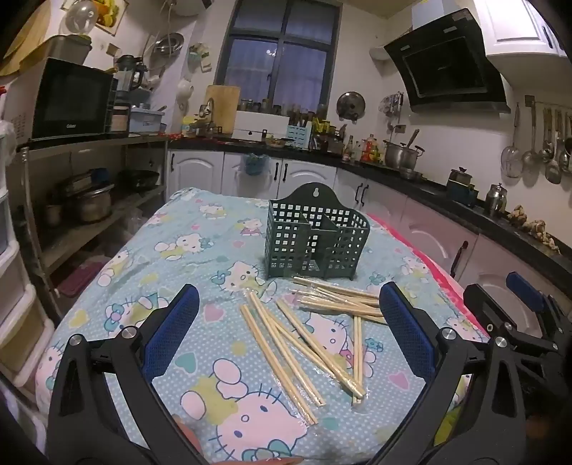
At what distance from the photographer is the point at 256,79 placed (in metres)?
1.837

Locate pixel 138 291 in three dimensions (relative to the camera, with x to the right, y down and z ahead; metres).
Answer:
(-0.222, 0.096, 0.268)

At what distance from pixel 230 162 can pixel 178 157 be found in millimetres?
381

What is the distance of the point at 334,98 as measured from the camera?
185.8cm

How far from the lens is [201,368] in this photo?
18.8cm

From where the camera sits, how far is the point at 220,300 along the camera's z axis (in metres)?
0.300

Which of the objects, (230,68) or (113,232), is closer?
(113,232)

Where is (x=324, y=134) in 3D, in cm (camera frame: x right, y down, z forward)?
(36.1, -86.1, 189.8)

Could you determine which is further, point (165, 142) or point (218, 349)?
point (165, 142)

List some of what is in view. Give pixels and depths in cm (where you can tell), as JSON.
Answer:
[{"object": "dark green lattice utensil holder", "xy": [316, 239]}, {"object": "light blue cartoon-cat cloth", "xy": [200, 250], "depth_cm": 42.2}]

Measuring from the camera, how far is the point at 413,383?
18.7cm

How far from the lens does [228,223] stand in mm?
574

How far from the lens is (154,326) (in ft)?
0.222

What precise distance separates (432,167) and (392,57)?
89.5 centimetres

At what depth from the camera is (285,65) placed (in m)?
1.803

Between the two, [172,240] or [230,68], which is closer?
[172,240]

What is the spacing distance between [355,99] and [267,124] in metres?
0.905

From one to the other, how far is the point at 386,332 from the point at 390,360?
0.178ft
